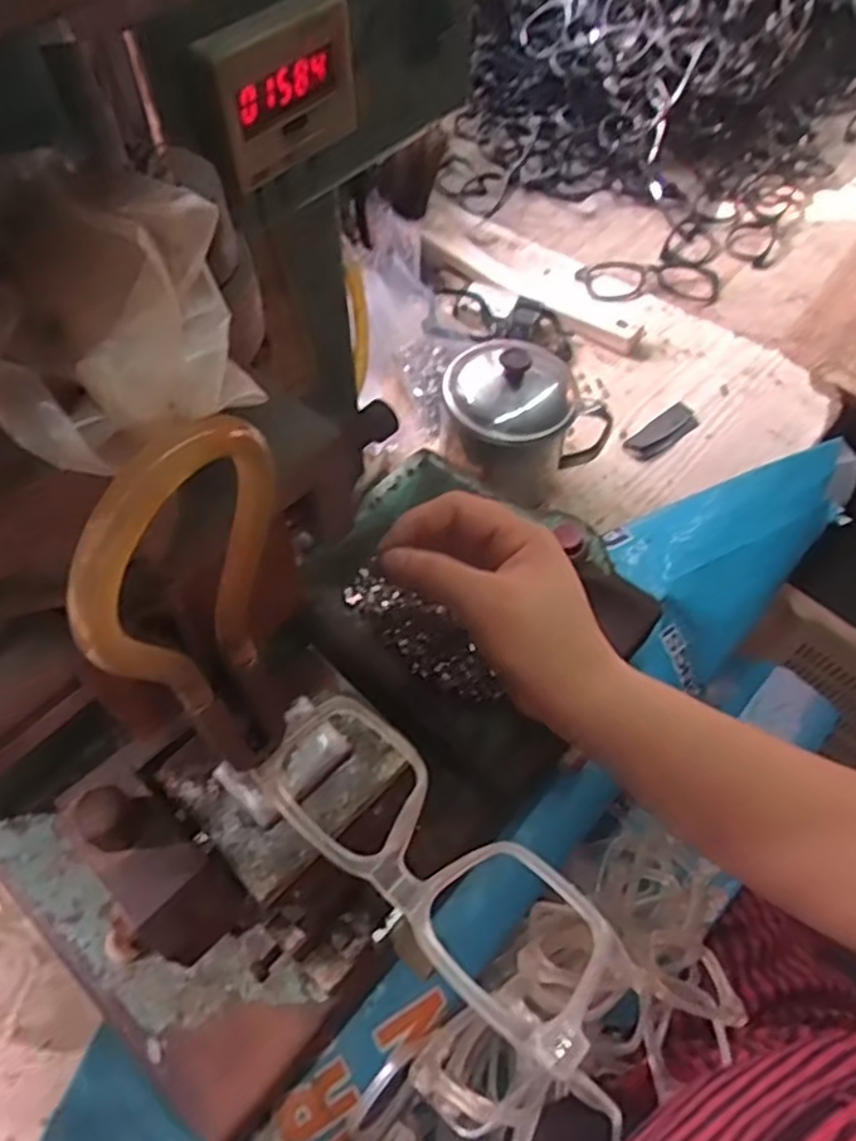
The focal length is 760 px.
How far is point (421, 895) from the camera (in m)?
0.241
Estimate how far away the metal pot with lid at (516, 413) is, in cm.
54.6
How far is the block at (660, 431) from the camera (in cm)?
61.5
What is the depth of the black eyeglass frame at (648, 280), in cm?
73.5
